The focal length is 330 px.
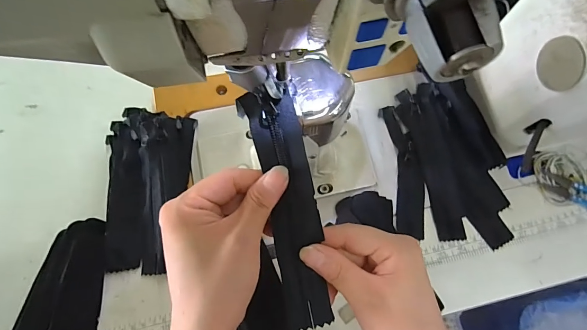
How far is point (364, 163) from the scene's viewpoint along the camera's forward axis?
0.386 m

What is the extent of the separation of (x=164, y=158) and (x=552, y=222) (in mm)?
456

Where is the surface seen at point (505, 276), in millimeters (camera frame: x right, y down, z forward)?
(234, 123, 344)

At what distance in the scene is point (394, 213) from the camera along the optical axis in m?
0.374

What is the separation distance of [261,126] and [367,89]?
243 mm

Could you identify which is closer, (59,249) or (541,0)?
(541,0)

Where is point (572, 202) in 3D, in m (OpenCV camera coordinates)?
(0.337, 0.045, 0.373)

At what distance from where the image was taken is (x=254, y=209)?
0.219 meters

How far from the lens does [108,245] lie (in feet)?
1.199

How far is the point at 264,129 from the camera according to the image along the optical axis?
0.727ft

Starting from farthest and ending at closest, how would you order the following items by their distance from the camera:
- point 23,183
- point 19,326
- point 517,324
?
point 517,324 > point 23,183 > point 19,326

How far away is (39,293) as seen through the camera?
346mm

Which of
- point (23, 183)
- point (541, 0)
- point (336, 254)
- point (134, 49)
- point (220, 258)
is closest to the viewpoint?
point (134, 49)

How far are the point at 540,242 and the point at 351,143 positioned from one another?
24.6 cm

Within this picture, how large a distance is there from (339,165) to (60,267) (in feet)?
1.022

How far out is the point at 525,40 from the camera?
31.3cm

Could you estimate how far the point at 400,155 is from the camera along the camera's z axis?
394mm

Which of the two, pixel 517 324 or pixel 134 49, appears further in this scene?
pixel 517 324

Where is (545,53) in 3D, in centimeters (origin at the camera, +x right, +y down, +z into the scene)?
(23.0, -10.2, 28.8)

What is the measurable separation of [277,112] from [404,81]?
0.271 metres

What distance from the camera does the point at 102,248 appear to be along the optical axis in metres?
0.363

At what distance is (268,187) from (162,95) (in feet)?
0.907
